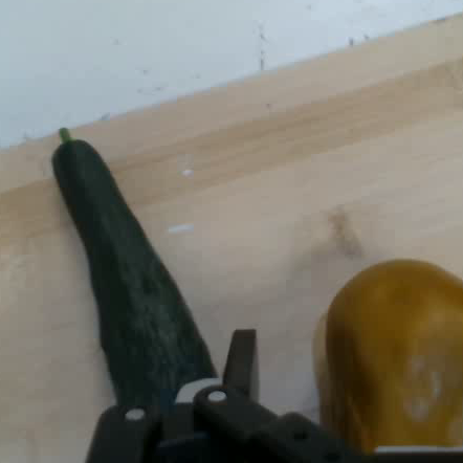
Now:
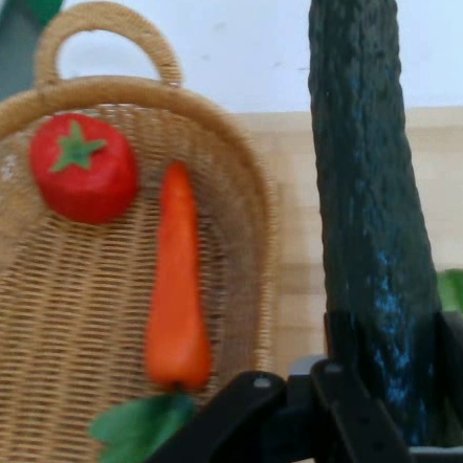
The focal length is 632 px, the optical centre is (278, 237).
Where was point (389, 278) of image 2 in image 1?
moved
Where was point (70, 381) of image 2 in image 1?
out of view
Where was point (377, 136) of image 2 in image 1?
moved
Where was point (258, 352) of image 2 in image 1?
out of view
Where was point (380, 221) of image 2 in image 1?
moved
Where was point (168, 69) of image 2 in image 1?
out of view
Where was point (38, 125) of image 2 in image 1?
out of view
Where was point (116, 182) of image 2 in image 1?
out of view
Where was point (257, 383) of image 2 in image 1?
on the gripper
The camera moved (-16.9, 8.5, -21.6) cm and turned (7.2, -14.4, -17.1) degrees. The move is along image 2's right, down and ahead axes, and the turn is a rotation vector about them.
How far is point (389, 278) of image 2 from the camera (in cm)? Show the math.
In image 1: it moved, so can't triangulate
Depth ~ 17.0 cm
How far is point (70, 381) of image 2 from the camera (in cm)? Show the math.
In image 1: out of view, so can't triangulate
Depth ~ 41.4 cm
